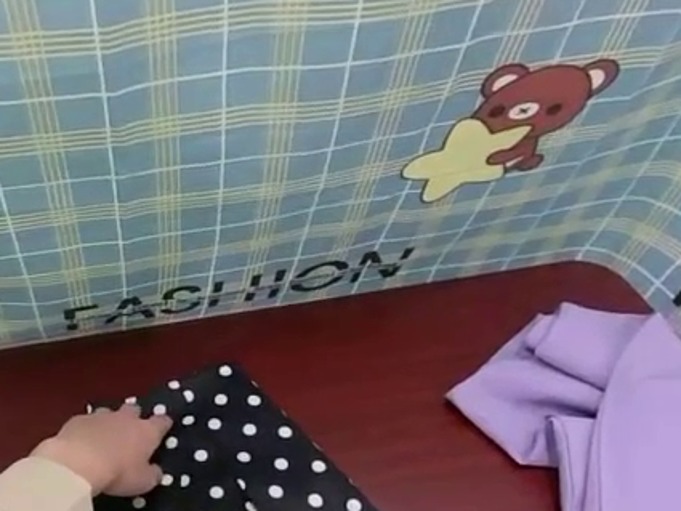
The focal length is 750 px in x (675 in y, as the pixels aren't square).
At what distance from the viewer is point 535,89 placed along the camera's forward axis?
0.610 meters

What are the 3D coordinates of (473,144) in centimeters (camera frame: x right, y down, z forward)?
(9.7, -9.3, 63.2)

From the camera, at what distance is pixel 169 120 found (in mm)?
491

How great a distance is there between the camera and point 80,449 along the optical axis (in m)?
0.446

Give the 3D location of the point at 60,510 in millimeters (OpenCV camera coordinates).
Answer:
(-155, 160, 394)

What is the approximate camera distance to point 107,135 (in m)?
0.476

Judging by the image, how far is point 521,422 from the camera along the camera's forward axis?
0.674m

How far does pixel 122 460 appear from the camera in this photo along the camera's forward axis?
472 mm

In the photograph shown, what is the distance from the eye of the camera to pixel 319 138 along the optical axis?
0.550 meters

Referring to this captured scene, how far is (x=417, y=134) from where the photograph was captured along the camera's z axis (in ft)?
1.951

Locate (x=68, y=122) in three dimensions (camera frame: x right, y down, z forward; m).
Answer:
(-0.170, -0.095, 0.459)

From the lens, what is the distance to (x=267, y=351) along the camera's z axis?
739 mm
